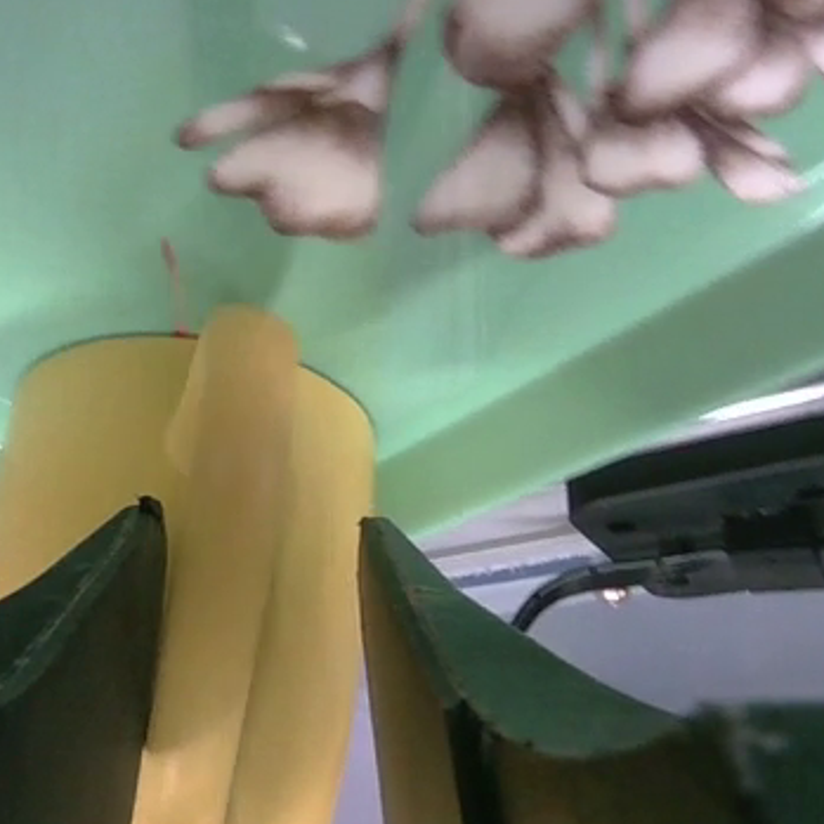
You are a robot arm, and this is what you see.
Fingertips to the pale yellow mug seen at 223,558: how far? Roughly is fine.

7 millimeters

